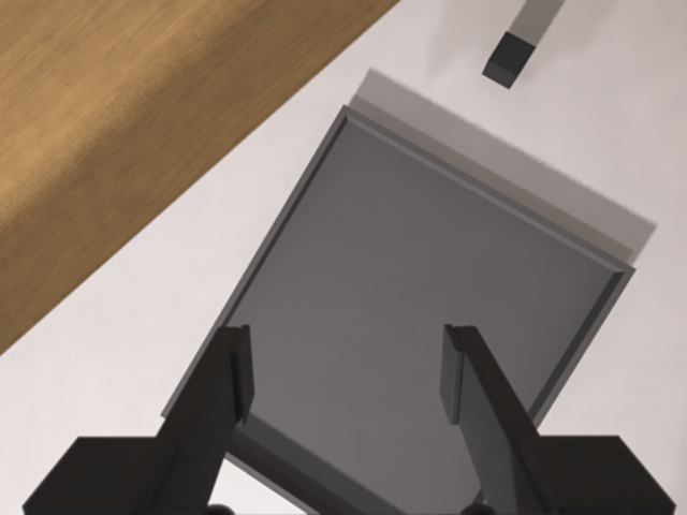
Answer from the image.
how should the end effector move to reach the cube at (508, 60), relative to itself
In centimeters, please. 11.7cm right, 10.1cm up, 24.7cm forward
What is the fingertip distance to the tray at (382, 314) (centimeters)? 23.2cm
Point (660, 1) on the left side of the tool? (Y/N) N
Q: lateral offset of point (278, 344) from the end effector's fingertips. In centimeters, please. 5.4cm left
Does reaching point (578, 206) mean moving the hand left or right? Right
